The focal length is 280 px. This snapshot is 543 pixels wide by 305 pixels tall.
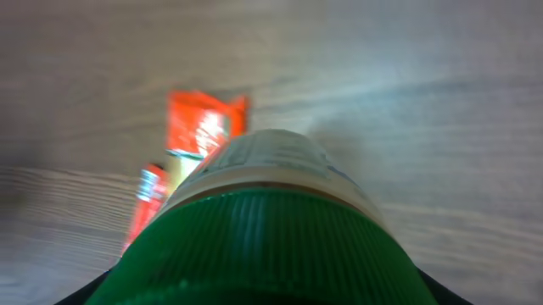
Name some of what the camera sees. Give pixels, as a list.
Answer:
- green-capped bottle (264, 246)

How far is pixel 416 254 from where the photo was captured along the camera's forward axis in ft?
0.836

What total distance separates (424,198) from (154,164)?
0.288m

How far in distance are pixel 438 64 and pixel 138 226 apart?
1.161 feet

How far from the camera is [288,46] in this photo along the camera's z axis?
280 mm

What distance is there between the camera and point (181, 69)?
311mm

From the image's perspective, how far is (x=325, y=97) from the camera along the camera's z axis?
27.2cm

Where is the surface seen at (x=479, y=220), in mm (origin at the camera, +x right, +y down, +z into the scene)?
(186, 61, 241)

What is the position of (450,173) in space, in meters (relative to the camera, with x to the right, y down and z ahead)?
(0.164, 0.020, 0.246)

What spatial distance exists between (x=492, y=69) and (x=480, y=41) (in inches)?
1.04

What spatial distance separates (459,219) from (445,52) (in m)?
0.150

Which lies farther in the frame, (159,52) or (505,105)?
(159,52)

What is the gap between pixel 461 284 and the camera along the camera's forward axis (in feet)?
0.807

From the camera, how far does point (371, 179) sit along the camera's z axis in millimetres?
263

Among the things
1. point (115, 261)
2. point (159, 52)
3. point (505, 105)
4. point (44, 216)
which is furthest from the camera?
point (44, 216)

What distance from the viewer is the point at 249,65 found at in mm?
291

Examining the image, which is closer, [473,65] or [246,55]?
[473,65]

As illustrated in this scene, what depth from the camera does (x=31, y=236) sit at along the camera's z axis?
14.84 inches
